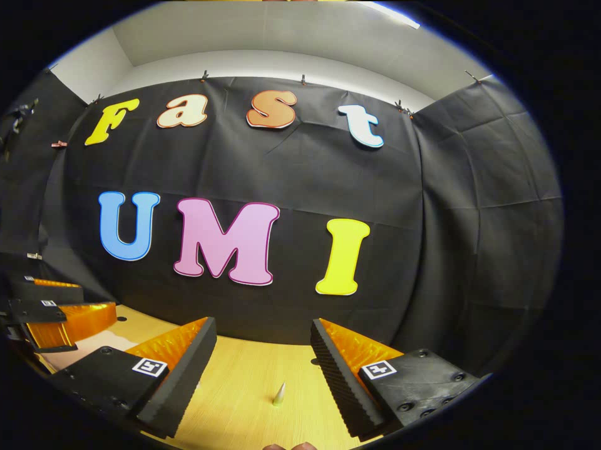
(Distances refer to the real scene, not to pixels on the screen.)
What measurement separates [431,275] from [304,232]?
56.1 centimetres

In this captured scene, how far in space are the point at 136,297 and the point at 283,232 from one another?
0.71 metres

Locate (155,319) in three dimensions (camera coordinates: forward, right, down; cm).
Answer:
(62.6, -63.5, 49.3)

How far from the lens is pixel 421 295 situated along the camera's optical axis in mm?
659

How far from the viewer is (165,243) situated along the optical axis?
585 millimetres

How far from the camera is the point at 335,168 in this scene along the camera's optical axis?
689 millimetres

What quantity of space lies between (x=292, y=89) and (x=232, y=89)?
273 millimetres

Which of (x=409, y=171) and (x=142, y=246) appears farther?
(x=409, y=171)

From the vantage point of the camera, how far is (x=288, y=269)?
0.64 m

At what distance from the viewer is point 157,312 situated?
60.4 cm

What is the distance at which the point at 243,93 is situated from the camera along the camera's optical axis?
680 mm

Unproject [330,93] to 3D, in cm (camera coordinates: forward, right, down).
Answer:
(74.9, 17.9, -70.7)

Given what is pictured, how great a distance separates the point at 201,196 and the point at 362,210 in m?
0.57

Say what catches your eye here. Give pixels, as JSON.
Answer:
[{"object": "pink suitcase", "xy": [97, 342]}]

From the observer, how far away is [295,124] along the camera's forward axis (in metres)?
0.69

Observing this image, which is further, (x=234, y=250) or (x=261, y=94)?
(x=261, y=94)

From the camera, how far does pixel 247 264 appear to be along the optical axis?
24.38 inches
